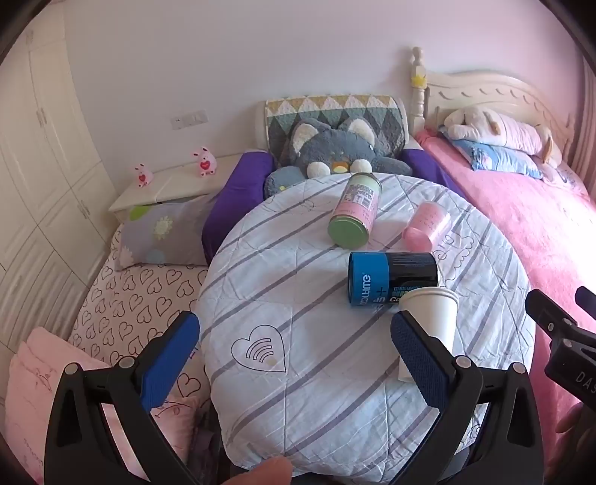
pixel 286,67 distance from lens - 95 centimetres
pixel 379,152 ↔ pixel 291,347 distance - 97 centimetres
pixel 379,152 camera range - 96 centimetres
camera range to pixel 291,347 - 25 centimetres
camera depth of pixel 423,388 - 7 centimetres
